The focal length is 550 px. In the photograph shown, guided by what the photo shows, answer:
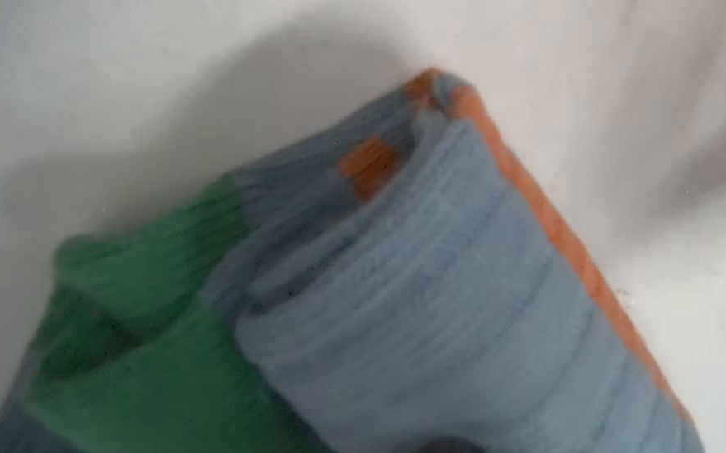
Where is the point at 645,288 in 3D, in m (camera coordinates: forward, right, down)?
(0.119, 0.064, 0.013)

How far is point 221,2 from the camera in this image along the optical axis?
0.297ft

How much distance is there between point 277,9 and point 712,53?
9.2cm

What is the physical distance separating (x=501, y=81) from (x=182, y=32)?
0.056m

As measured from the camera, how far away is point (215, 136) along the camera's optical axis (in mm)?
96

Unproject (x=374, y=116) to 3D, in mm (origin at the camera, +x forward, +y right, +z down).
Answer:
(97, 2, -18)

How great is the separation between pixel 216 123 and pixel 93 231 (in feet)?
0.080

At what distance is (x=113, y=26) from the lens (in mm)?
89

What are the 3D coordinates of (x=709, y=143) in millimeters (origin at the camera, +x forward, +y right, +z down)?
(113, 78, -17)

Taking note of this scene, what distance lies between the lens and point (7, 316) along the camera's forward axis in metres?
0.098

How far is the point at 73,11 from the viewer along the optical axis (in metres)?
0.088

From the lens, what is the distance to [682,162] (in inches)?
4.46

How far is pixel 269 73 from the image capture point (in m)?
0.094

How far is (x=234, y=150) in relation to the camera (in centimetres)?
9.7

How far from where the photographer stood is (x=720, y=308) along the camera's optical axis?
4.89 inches
